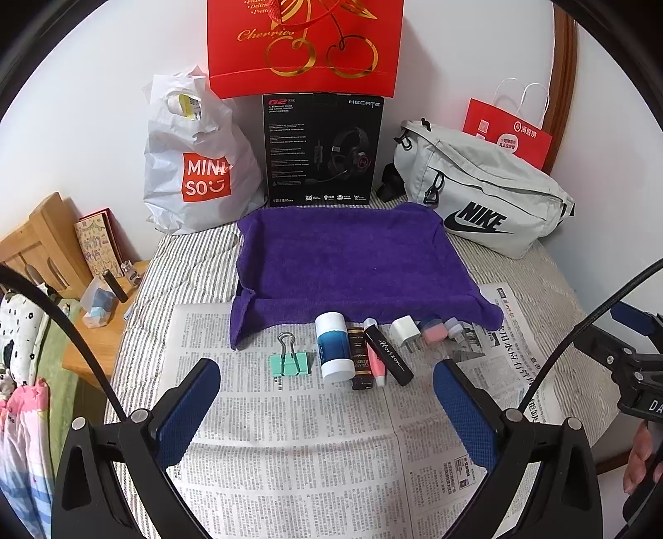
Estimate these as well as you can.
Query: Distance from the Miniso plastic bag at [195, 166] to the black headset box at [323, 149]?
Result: About 0.23 metres.
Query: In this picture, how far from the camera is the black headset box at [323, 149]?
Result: About 0.42 metres.
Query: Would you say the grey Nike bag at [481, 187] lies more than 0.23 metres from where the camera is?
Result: Yes.
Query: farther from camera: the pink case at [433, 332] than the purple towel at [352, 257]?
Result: No.
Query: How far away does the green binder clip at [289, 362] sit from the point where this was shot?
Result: About 0.27 metres.
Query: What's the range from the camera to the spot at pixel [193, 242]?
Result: About 0.43 metres.
